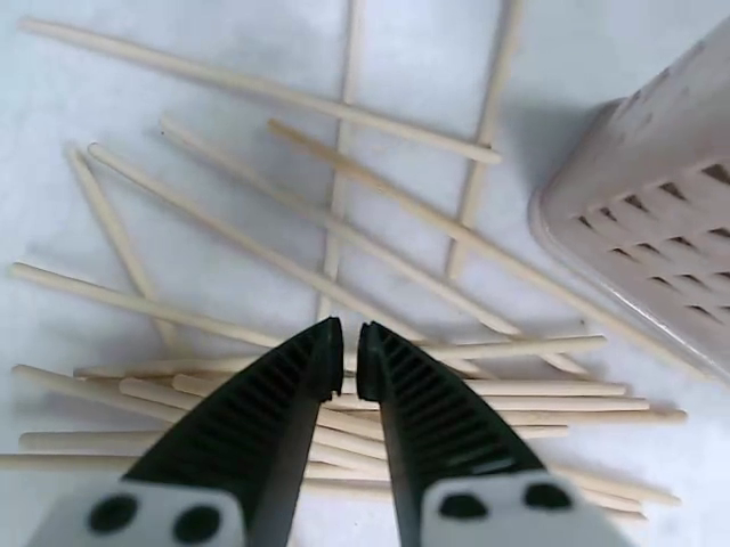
camera-to-point at x=62, y=189 distance: 19 centimeters.
depth at the point at x=711, y=474: 20 centimeters.
dist the point at x=609, y=202 to the point at x=558, y=520: 11 centimeters.
the point at x=609, y=202 z distance from camera: 15 centimeters.
farther of the point at x=558, y=520 and the point at x=221, y=270: The point at x=221, y=270.
camera-to-point at x=49, y=275 distance: 19 centimeters.
depth at the point at x=169, y=342: 19 centimeters.
